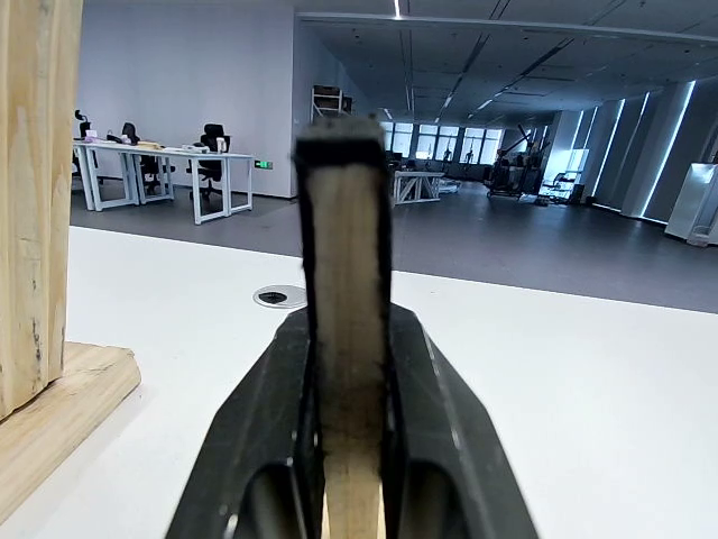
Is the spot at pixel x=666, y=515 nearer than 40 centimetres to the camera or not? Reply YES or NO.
YES
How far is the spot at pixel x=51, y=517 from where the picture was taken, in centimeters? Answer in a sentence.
The distance between the lens and the spot at pixel x=51, y=517 is 16.2 centimetres.
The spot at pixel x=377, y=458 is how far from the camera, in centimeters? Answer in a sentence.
In camera coordinates, the spot at pixel x=377, y=458 has a depth of 7.0 centimetres.
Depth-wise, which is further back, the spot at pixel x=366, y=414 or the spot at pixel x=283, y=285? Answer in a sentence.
For the spot at pixel x=366, y=414 versus the spot at pixel x=283, y=285, the deeper object is the spot at pixel x=283, y=285.
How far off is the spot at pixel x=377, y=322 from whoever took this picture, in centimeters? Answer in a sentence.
From the lens, the spot at pixel x=377, y=322 is about 6.1 centimetres away.
